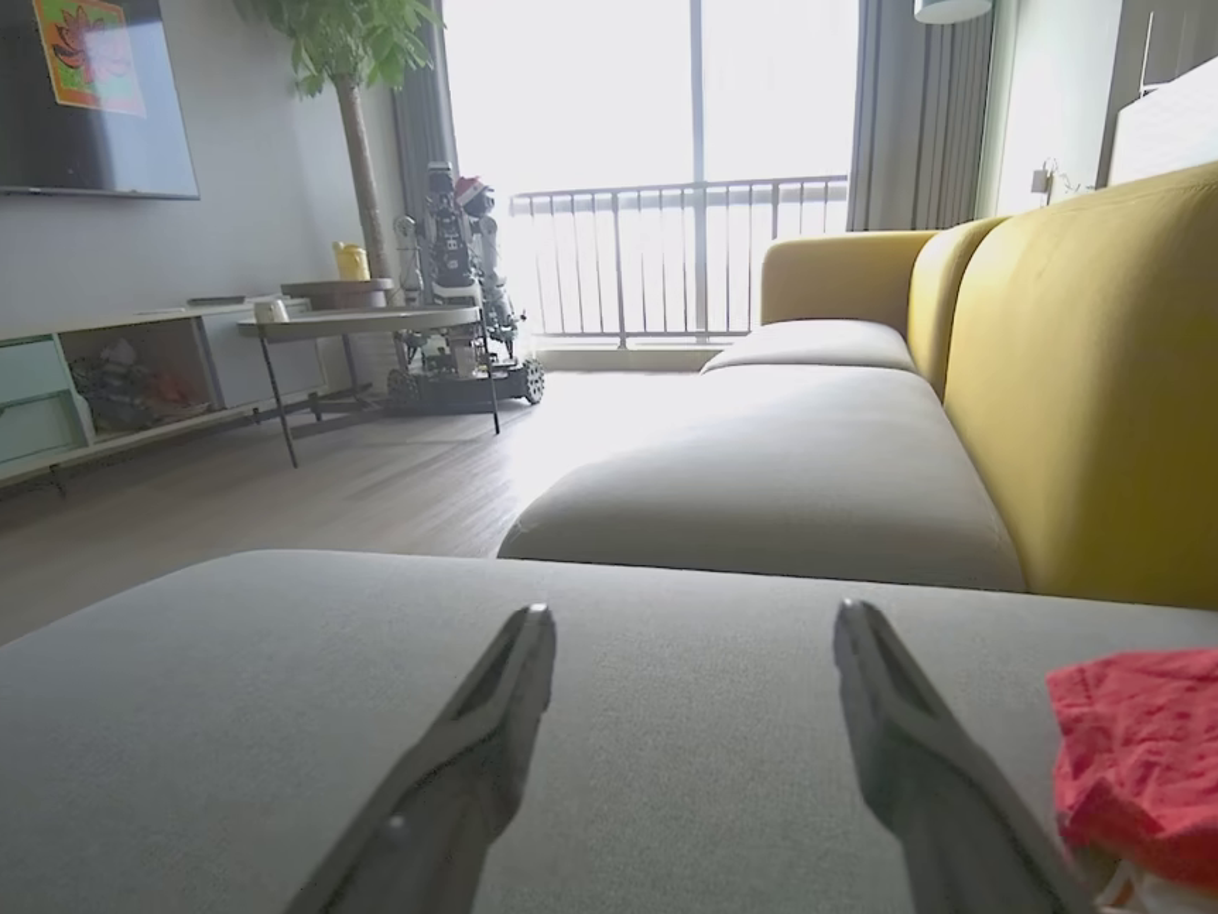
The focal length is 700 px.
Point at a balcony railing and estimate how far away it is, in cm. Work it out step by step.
Pixel: (635, 259)
Edge pixels: (672, 185), (681, 339)
Span in pixels = √((681 − 672)² + (339 − 185)²) = 154 px
Physical span ≈ 77.0 cm
Depth = focal length × physical span ÷ span in pixels = 700 × 77.0 ÷ 154 = 350.0 cm
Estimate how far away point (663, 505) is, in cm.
76.6
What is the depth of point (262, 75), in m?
2.758
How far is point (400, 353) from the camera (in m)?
2.960
